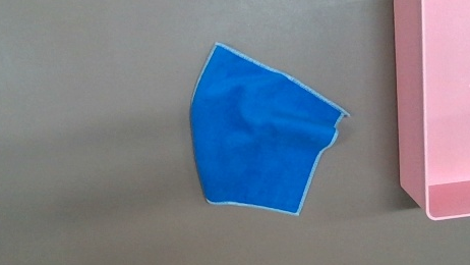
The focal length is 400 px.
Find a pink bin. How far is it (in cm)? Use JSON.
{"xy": [465, 21], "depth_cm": 57.0}
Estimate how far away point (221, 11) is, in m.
0.574
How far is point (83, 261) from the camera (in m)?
0.663
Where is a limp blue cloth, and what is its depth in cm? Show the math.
Pixel: (261, 127)
Opposite edges: (222, 203), (283, 73)
Apparent span = √((283 - 222)² + (203 - 73)²) = 144 px
Real span ≈ 22.5 cm
Distance = focal length × real span / apparent span = 400 × 22.5 / 144 = 62.5 cm
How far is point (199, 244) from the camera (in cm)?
65.5
